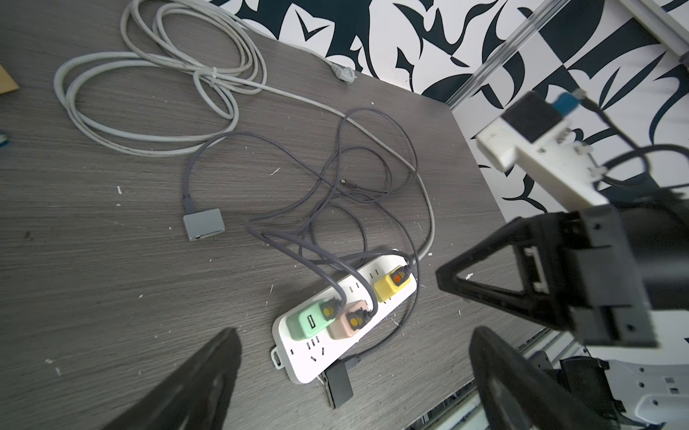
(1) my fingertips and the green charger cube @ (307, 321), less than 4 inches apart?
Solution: no
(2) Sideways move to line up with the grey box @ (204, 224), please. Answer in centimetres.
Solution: left: 17.7
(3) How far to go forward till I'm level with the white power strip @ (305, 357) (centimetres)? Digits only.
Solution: 11.0
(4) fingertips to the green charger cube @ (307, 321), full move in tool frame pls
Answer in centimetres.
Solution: left: 4.5, down: 12.4, forward: 11.0
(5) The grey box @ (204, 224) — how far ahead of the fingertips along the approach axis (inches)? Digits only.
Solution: 7.4
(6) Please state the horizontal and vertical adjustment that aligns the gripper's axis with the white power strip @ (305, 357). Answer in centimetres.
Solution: left: 5.2, down: 18.0
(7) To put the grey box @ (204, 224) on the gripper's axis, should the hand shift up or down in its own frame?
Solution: down
